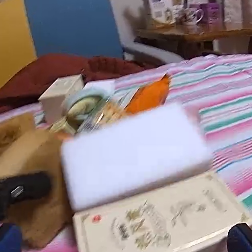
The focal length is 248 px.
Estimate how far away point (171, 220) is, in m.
0.13
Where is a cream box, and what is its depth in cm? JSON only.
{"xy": [157, 231], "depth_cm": 12.6}
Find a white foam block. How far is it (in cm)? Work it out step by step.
Position in the image: (133, 147)
Opposite edges: (64, 177), (202, 133)
Span in pixels = sqrt((202 - 64)^2 + (177 - 133)^2) = 145 px
Physical span: about 10.0 cm
Distance = focal length * physical span / span in pixels = 248 * 10.0 / 145 = 17.1 cm
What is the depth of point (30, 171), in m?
0.18
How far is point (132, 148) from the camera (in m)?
0.17
